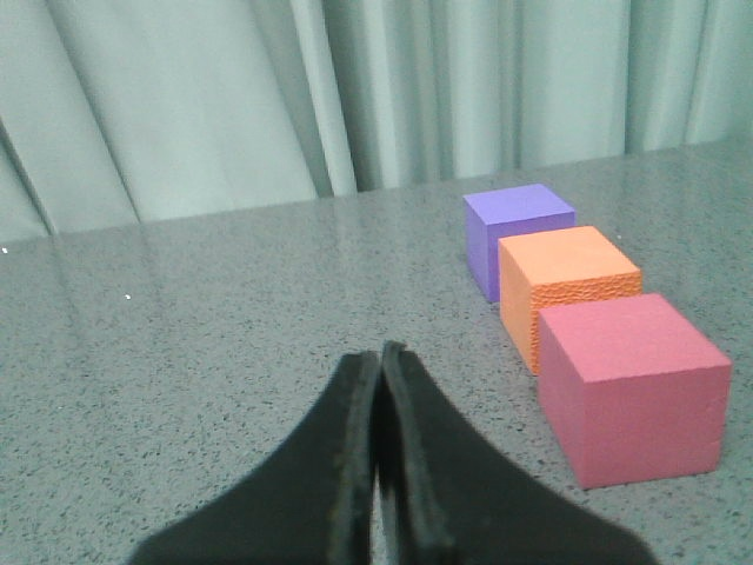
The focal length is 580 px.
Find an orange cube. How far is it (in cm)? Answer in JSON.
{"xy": [571, 265], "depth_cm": 31.8}
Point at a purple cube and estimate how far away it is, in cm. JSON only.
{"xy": [530, 208], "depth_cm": 39.6}
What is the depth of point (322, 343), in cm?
38.2
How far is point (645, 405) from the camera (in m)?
0.236
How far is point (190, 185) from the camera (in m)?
0.628
